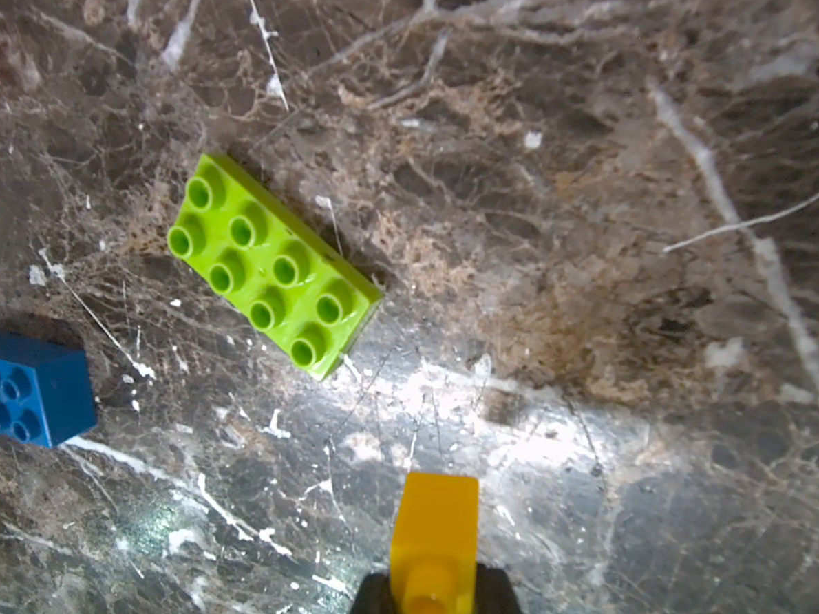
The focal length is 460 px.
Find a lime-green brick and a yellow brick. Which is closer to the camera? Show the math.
Lime-green brick: at (241, 240), depth ≈ 13.3 cm
Yellow brick: at (433, 544), depth ≈ 8.4 cm
Compare the depths: 8.4 < 13.3
Closer: yellow brick
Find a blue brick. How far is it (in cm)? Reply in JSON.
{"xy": [12, 383], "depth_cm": 17.1}
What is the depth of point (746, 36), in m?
0.096
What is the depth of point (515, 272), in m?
0.125
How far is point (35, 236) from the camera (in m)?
0.176
